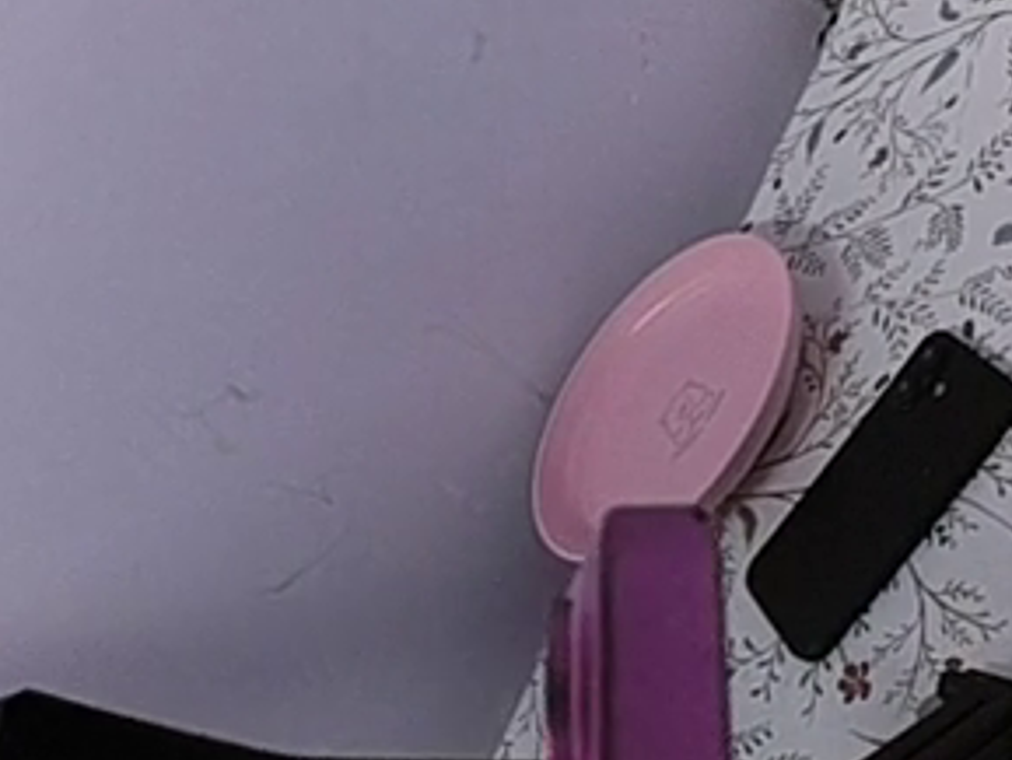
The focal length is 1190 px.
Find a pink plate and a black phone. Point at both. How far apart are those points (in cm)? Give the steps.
Pink plate: at (674, 397), depth ≈ 65.9 cm
Black phone: at (947, 408), depth ≈ 49.3 cm
Difference across the image ≈ 11.3 cm
Depth difference = 65.9 - 49.3 = 16.6 cm
Total distance = √(difference across the image² + depth difference²) = √(11.3² + 16.6²) = 20.1 cm
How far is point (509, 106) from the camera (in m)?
0.708
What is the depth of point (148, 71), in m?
0.595
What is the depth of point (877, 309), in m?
0.572
